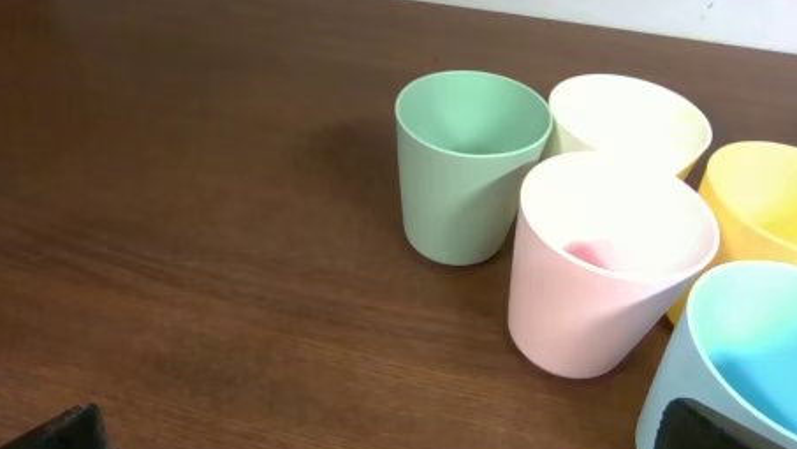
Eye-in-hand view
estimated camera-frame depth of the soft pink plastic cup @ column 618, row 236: 270 mm
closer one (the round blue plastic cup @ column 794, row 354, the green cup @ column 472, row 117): the round blue plastic cup
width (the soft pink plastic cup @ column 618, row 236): 98 mm
